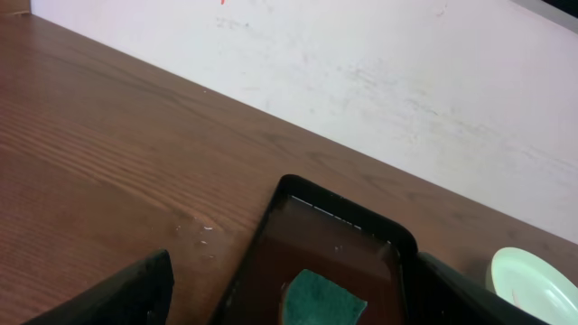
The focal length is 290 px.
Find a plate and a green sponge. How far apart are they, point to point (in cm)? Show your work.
Plate: at (525, 280), depth: about 40.0 cm
Green sponge: at (320, 303), depth: about 25.8 cm
Gap across the image: about 29.9 cm
Depth gap = 40.0 - 25.8 = 14.2 cm
Total distance = sqrt(gap across the image^2 + depth gap^2) = sqrt(29.9^2 + 14.2^2) = 33.1 cm
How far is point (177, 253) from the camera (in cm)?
27.0
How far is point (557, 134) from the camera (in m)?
0.57
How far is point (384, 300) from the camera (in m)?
0.31
